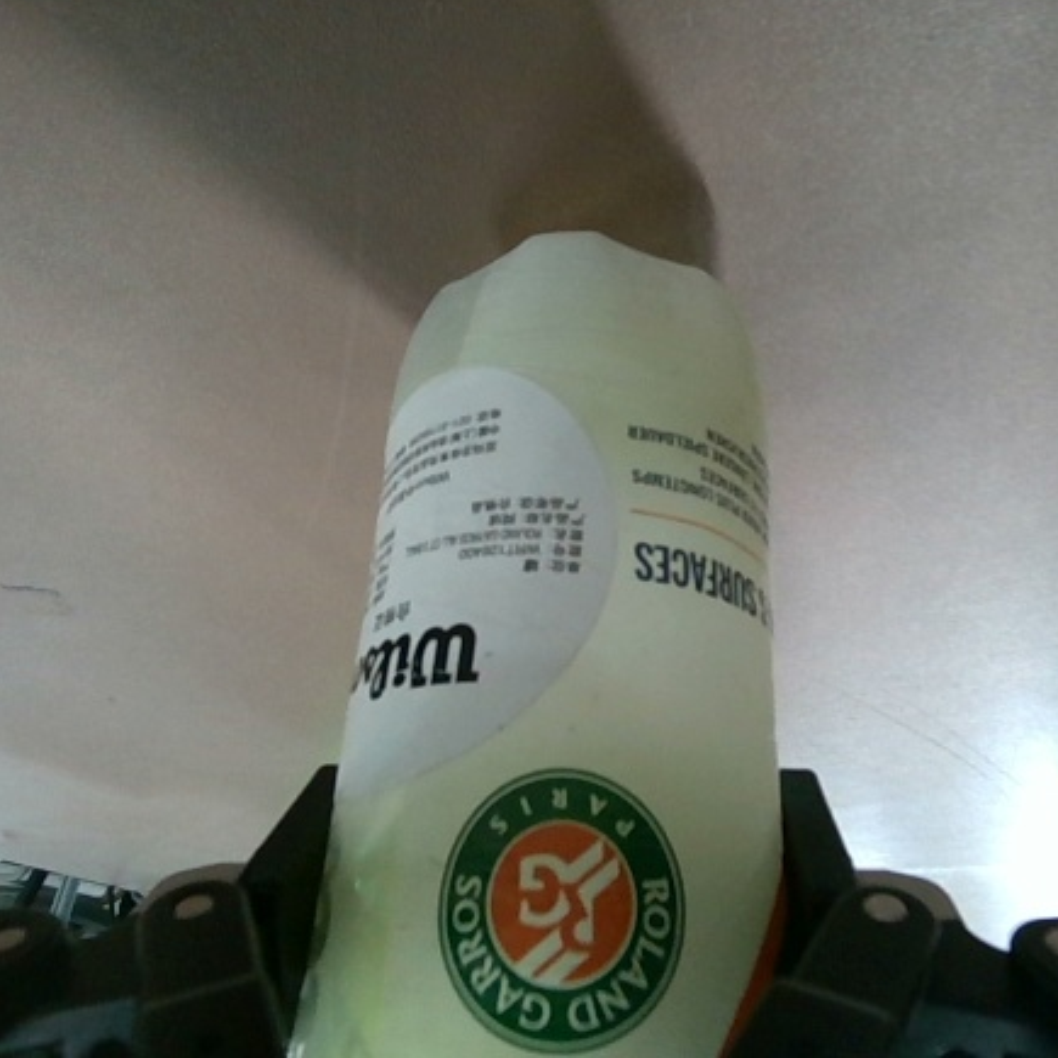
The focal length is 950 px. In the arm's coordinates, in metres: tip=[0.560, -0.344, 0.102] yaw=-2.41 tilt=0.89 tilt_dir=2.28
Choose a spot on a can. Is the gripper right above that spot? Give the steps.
Can: pixel (558, 862)
Where the gripper would land: (587, 360)
Offset right in the picture: about 0.004 m
Offset up in the picture: about 0.057 m (measured parallel to the ground, though from here the point appears below the landing spot)
Picture right, in the arm's axes = (cos(yaw), sin(yaw)) = (cos(-2.41), sin(-2.41)) = (-0.744, -0.668)
Picture up, in the arm's axes = (-sin(yaw), cos(yaw)) = (0.668, -0.744)
Move = offset right * picture right + offset up * picture up = 0.004 * (-0.744, -0.668) + 0.057 * (0.668, -0.744) = (0.035, -0.045) m
New position = tip + move = (0.560, -0.344) + (0.035, -0.045) = (0.595, -0.389) m
Length of the move = sqrt(0.035^2 + (-0.045)^2) = 0.057 m
Lined up (within 0.02 m)? 0.057 >= 0.02, so no
